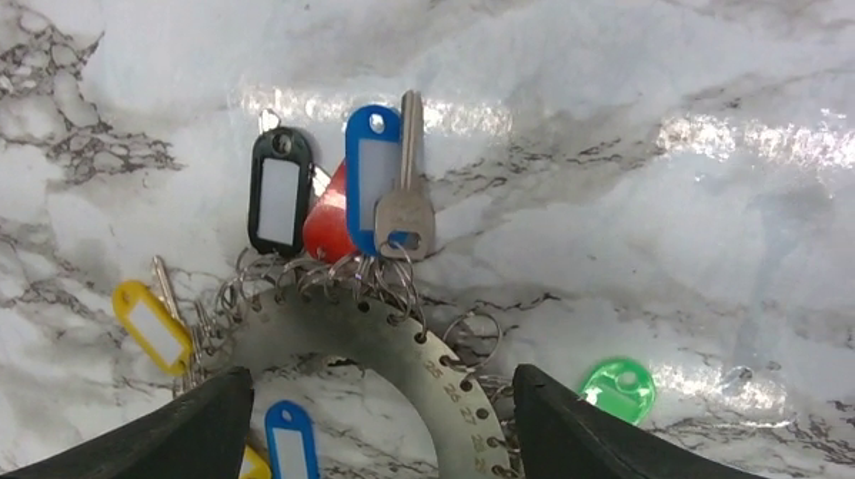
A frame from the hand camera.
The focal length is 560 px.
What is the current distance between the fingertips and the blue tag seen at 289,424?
around 9.9 cm
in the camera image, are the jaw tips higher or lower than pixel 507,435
higher
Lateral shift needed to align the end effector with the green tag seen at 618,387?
right by 7.8 cm
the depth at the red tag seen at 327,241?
around 20.0 cm
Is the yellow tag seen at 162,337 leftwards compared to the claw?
yes
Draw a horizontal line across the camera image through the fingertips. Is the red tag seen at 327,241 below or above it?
above
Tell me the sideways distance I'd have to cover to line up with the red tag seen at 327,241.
left by 2.0 cm
